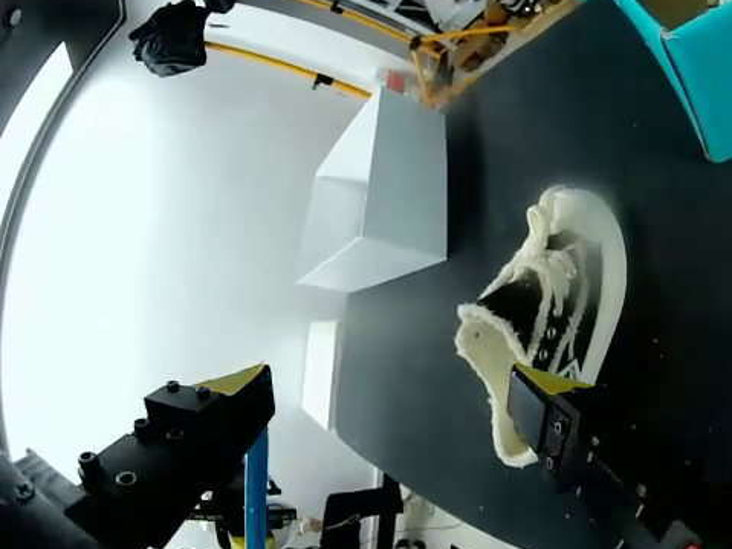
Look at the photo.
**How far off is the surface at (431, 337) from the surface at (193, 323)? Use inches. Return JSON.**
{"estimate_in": 50.6}

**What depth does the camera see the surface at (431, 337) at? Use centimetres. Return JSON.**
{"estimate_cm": 47.2}

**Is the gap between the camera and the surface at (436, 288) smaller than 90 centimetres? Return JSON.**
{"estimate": true}

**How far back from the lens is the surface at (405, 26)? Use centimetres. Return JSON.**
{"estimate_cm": 179.5}

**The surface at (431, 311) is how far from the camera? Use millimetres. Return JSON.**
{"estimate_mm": 484}

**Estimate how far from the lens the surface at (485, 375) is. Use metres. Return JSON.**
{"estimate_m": 0.265}

